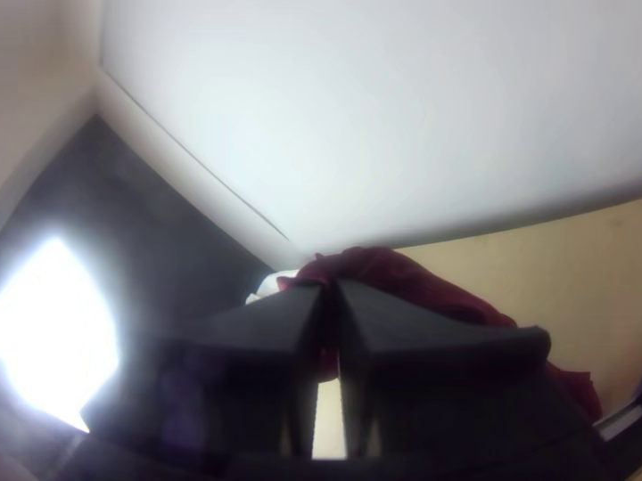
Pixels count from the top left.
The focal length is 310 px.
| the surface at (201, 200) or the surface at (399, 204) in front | the surface at (399, 204) |
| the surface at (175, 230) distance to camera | 1.7 m |
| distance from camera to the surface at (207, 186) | 1.4 m |
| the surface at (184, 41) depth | 0.7 m |
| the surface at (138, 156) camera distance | 1.5 m |
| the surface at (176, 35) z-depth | 0.7 m |
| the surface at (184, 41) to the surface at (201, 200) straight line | 1.1 m |
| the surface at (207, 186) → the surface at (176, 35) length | 0.8 m |
